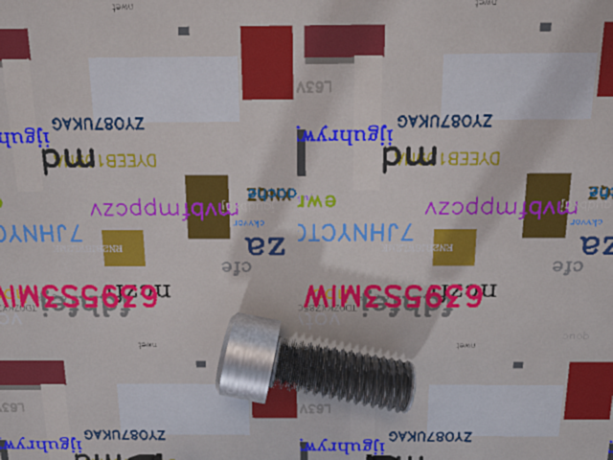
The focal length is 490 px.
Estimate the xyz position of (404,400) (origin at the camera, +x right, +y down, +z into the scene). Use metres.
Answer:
(0.022, 0.038, 0.109)

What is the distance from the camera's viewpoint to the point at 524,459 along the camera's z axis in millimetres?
126

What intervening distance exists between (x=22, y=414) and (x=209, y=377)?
1.97 inches

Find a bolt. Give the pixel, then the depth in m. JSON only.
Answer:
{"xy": [309, 368], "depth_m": 0.108}

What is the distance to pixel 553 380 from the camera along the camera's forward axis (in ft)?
0.400

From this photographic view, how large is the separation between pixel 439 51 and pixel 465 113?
0.049 ft

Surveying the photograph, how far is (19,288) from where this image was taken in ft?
0.394

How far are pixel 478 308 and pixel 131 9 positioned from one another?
105 millimetres

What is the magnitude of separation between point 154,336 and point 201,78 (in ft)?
0.207

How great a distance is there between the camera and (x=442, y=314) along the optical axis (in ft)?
0.391

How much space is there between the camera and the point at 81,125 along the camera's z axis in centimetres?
11.2

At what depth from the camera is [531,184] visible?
0.113 metres

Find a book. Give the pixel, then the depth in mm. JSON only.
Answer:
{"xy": [308, 220], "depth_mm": 115}

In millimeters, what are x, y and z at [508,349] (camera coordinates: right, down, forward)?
(49, 29, 121)

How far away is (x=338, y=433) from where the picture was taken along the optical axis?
4.96 inches

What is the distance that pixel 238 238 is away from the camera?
117 mm
